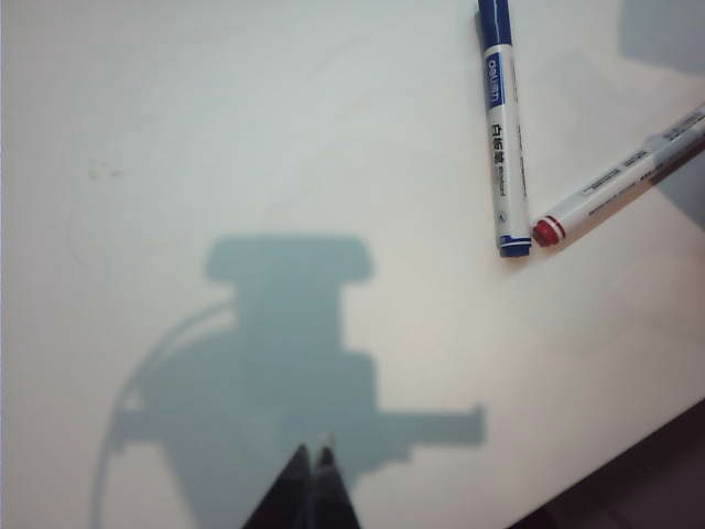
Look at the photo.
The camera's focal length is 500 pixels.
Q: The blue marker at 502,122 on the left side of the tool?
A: no
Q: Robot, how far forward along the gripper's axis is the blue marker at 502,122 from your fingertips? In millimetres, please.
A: 206 mm
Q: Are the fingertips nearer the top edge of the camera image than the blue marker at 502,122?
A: no
